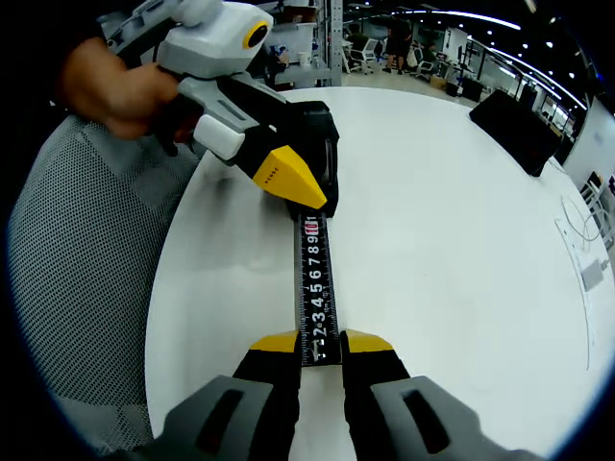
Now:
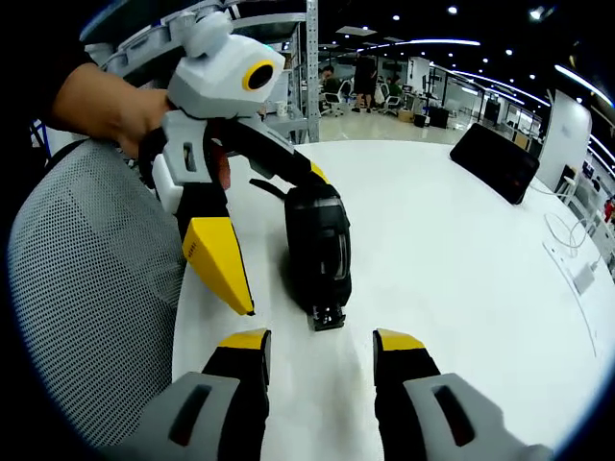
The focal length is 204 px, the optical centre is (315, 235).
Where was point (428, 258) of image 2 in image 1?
[426, 196]
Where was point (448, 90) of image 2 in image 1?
[484, 66]
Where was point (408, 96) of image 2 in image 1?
[442, 64]
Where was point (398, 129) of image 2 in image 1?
[429, 94]
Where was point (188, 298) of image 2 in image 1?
[186, 214]
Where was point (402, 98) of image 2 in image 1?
[435, 65]
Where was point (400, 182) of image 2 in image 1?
[411, 127]
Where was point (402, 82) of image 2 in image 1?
[436, 49]
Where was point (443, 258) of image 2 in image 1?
[444, 200]
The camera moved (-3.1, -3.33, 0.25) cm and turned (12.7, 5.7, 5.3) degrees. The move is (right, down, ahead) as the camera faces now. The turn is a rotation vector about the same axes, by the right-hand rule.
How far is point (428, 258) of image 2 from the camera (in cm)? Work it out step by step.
In image 1: (426, 196)
Lens distortion: too large to triangulate
Depth by eye: about 20.5 cm
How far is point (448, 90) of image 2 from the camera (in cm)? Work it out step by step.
In image 1: (484, 66)
Lens distortion: too large to triangulate
Depth by eye: about 340.6 cm
